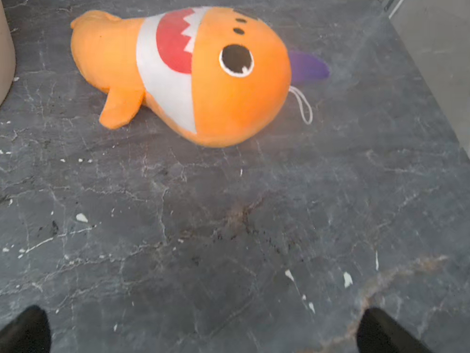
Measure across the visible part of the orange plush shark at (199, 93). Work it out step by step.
Physical span ≈ 9.7 cm
Edge pixels: (199, 7), (199, 144)
Apparent span = 144 - 7 = 137 px
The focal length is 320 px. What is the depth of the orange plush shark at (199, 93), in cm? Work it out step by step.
Distance from the camera = focal length * physical span / apparent span = 320 * 9.7 / 137 = 22.7 cm
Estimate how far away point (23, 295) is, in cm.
20.3
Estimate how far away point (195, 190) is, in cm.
26.4
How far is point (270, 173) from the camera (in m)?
0.285
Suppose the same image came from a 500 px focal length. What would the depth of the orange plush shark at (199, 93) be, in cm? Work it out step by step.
Distance from the camera = focal length * physical span / apparent span = 500 * 9.7 / 137 = 35.4 cm
